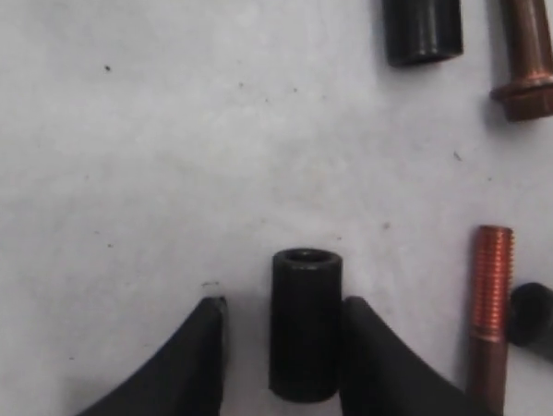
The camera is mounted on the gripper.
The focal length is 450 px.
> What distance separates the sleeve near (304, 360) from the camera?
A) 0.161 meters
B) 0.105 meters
B)
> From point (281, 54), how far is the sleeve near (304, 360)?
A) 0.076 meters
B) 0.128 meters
A)
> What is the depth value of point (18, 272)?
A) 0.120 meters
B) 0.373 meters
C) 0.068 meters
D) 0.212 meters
A)
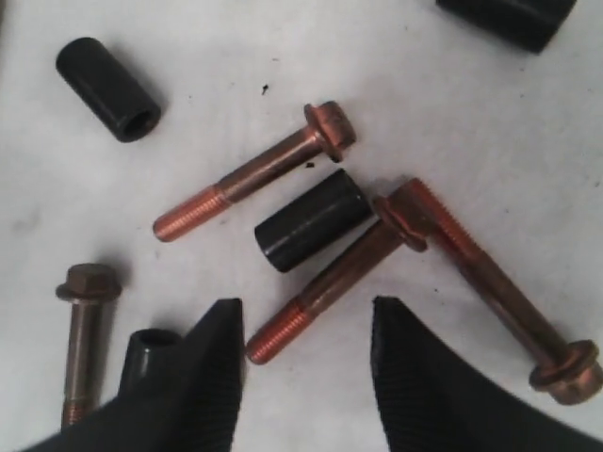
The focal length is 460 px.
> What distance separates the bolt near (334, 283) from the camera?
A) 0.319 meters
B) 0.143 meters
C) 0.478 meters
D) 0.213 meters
B)
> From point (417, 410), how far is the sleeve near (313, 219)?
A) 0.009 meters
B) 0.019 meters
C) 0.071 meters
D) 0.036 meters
C)
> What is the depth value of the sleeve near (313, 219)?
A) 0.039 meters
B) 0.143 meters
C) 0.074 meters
B)
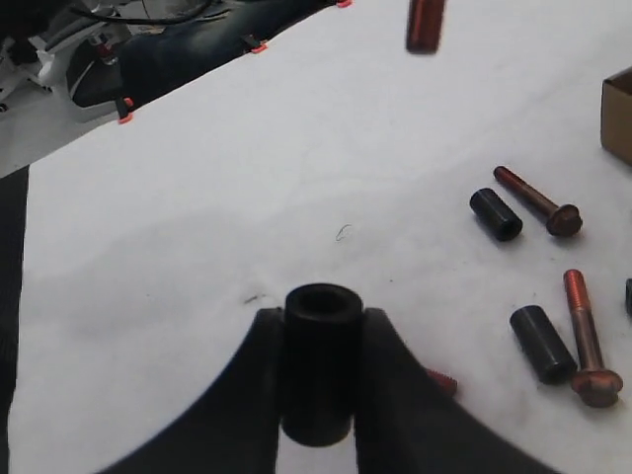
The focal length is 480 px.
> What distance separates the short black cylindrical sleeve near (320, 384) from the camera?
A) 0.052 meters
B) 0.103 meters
B)
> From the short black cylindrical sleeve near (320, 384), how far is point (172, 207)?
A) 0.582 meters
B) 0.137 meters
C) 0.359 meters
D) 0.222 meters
C)
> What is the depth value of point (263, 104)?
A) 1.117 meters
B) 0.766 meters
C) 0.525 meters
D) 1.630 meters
C)
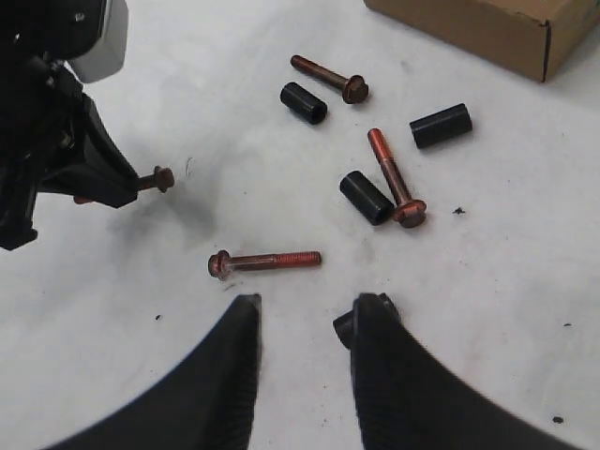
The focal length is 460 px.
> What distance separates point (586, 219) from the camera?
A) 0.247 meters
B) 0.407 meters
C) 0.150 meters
A)
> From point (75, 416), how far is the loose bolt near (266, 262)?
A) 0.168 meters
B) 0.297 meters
A)
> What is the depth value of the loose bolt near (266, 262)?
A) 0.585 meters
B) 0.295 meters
B)
